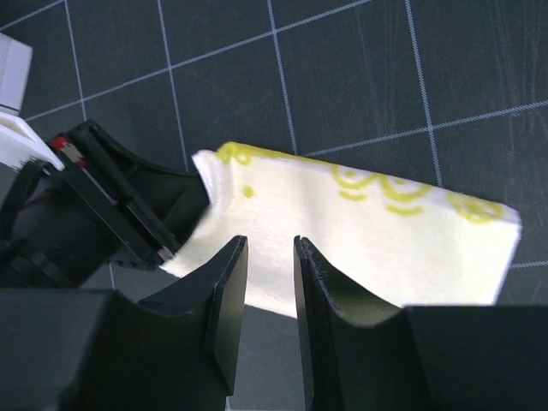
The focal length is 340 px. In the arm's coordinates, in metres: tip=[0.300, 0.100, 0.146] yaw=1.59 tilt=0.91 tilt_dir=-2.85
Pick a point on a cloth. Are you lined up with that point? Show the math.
Cloth: at (417, 243)
Spot straight below the gripper: (322, 227)
Offset right in the picture ~ 0.071 m
Offset up in the picture ~ -0.009 m
Picture right, in the arm's axes = (cos(yaw), sin(yaw)) = (cos(1.59), sin(1.59)) = (-0.019, 1.000)
Picture up, in the arm's axes = (-sin(yaw), cos(yaw)) = (-1.000, -0.019)
Move = offset right * picture right + offset up * picture up = 0.071 * (-0.019, 1.000) + (-0.009) * (-1.000, -0.019) = (0.008, 0.071) m
Target = tip + move = (0.300, 0.100) + (0.008, 0.071) = (0.308, 0.171) m
Length of the move = sqrt(0.008**2 + 0.071**2) = 0.071 m
Lined up (within 0.02 m)? 0.071 >= 0.02, so no
